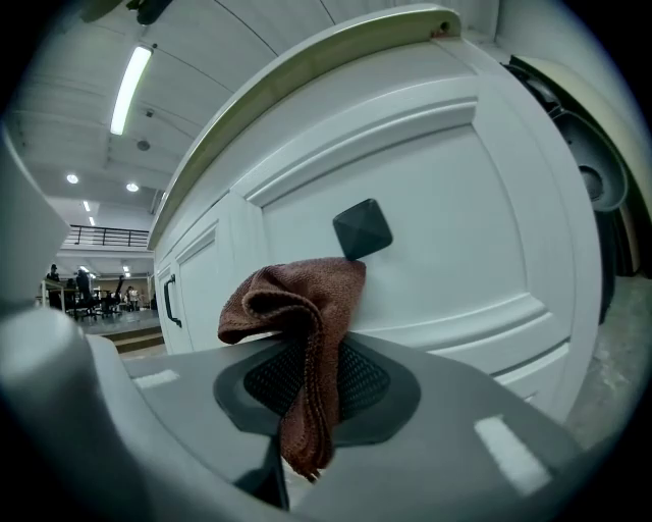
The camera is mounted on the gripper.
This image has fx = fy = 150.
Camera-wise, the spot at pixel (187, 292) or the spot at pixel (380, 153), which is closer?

spot at pixel (380, 153)

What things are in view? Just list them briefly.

Gripper, cloth, white cabinet, knob, handle, ceiling lights, railing, people.

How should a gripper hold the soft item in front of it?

Pinch a thick fold of the fabric firmly so that it doesn't slip out.

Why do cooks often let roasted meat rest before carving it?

Resting helps the meat keep more of its juices when it is cut.

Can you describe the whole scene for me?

A wide-angle camera looks past a grey gripper at a white cabinet front with dark hardware, and a folded brown cloth sits at the gripper. In the background on the left is a large indoor space with ceiling lights, a railing and some people.

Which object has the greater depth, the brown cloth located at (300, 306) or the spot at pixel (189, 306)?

spot at pixel (189, 306)

